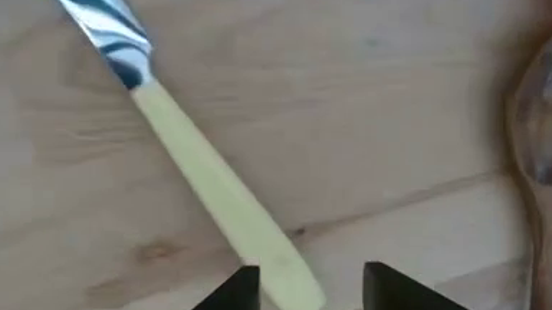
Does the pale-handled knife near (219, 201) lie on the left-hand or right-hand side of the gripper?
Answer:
The pale-handled knife near (219, 201)? left.
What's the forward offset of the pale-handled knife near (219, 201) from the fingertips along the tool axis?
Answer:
6.1 cm more.
